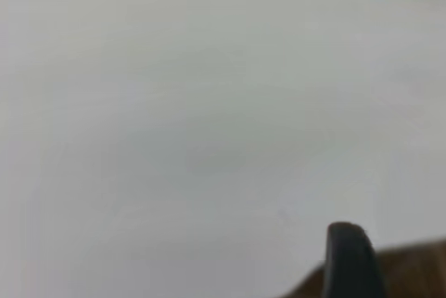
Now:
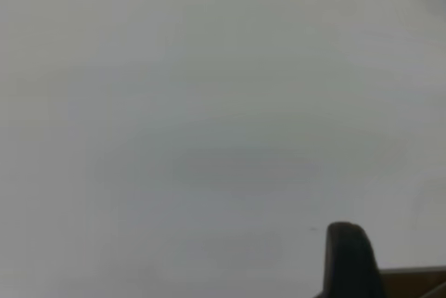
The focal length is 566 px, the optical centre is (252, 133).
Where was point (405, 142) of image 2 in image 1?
[367, 116]
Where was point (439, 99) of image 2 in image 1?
[396, 69]
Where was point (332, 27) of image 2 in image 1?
[282, 8]
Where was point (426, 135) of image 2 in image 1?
[387, 106]
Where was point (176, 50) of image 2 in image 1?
[125, 47]
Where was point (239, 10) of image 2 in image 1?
[186, 0]
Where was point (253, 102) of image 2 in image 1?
[210, 92]
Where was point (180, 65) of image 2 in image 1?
[130, 62]
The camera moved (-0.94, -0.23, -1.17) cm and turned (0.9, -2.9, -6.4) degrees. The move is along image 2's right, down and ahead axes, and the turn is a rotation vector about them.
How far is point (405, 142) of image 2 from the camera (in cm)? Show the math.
In image 1: (367, 116)
Lens distortion: small
With the camera's turn undone = (367, 116) rotated by (-0.9, 2.9, 6.4) degrees = (398, 139)
Parallax in x = 398 - 405 = -7 px, too small to triangulate
Depth ≈ 51.2 cm
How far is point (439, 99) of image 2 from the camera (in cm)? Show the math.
In image 1: (396, 69)
Lens distortion: small
With the camera's turn undone = (396, 69) rotated by (-0.9, 2.9, 6.4) degrees = (433, 95)
Parallax in x = 433 - 439 = -6 px, too small to triangulate
Depth ≈ 53.2 cm
